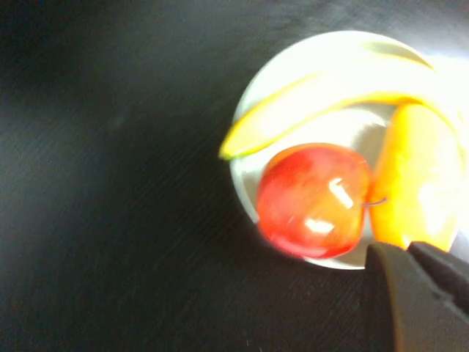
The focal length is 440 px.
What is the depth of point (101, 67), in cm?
38.8
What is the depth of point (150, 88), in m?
0.385
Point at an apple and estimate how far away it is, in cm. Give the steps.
Location: (314, 200)
Edges: (302, 258), (320, 143)
Apparent size = √((320 − 302)² + (258 − 143)²) = 116 px
Real size ≈ 7.7 cm
Depth = focal length × real size / apparent size = 440 × 7.7 / 116 = 29.2 cm
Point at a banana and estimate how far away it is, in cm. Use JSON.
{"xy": [315, 103], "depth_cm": 34.8}
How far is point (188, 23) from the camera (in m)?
0.388
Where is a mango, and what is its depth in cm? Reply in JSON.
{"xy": [414, 184], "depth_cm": 29.9}
